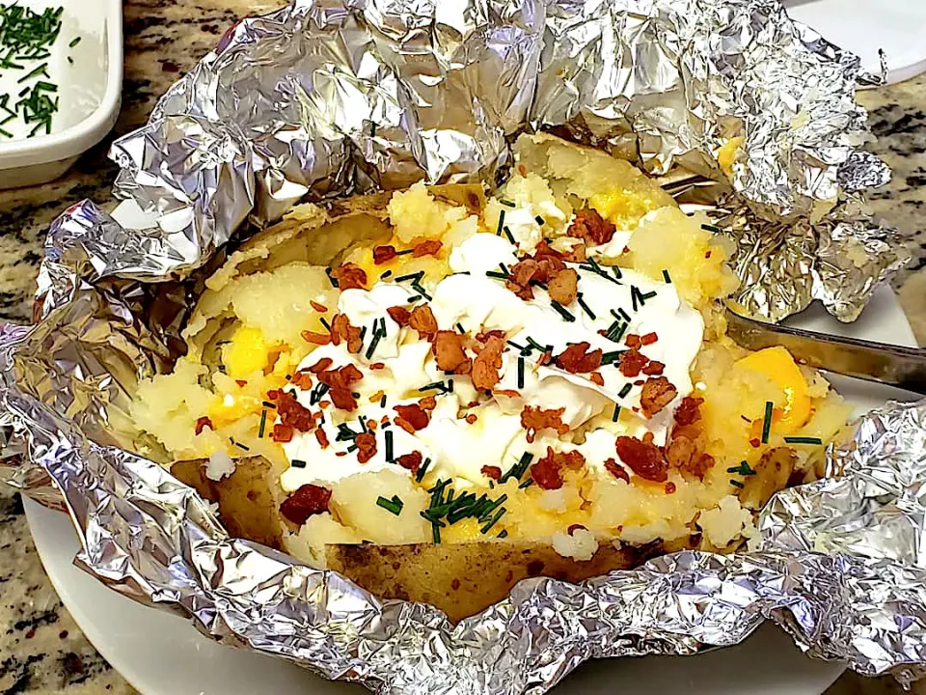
**Longest visible extent of the baked potato? Tell me briefly.**
The estimate for the length of the baked potato is 13.5 centimeters.

**the baked potato how wide
Tell me briefly.**
A gripper closing on the baked potato needs an opening of about 9.1 centimeters.

**Compute the depth of the baked potato in camera coordinates. Tell me briefly.**
From the lens, the baked potato is about 30.2 centimeters away.

